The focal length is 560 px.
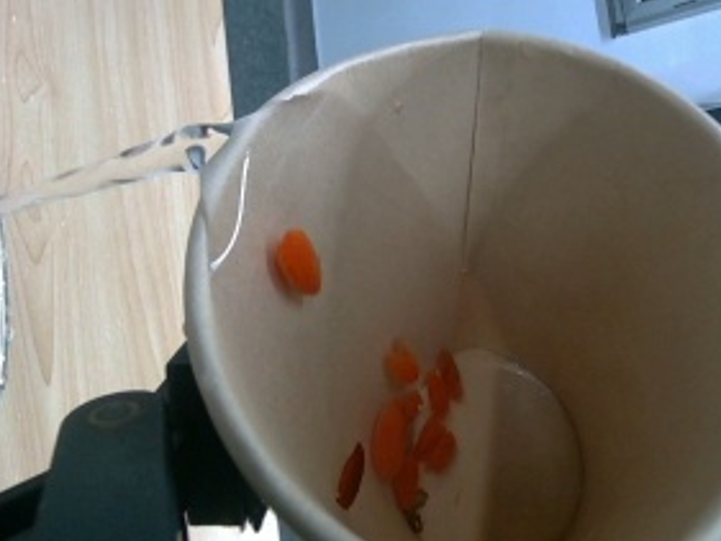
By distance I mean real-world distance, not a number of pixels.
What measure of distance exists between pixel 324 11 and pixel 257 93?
1.234ft

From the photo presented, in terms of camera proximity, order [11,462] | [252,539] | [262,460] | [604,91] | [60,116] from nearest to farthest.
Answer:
[262,460], [604,91], [11,462], [60,116], [252,539]

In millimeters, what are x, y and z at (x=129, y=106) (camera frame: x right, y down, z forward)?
(-167, -120, 423)

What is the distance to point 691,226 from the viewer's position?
8.4cm

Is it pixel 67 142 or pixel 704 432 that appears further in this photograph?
pixel 67 142

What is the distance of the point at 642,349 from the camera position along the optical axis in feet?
0.327

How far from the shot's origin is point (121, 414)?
0.227 feet

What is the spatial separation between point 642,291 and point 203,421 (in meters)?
0.077

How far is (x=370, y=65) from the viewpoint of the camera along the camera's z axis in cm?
9.5

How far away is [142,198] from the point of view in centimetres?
42.2

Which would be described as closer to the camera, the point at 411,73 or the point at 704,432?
the point at 704,432

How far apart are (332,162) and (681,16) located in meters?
1.455

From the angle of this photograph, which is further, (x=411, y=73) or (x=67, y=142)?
(x=67, y=142)

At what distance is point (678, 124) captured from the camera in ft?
0.274

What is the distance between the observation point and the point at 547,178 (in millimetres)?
116

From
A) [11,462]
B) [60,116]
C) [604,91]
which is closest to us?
[604,91]

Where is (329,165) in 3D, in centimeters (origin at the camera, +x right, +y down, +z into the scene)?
(-0.5, -1.9, 10.0)

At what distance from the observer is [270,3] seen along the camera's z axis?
1.666 meters

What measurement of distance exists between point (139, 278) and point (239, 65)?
1.236m

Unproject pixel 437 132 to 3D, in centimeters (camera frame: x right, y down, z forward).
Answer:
(1.6, -2.9, 11.4)

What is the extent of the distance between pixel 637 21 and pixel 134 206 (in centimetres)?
128.1

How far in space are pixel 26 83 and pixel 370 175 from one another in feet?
1.097

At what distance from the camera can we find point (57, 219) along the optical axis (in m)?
0.365
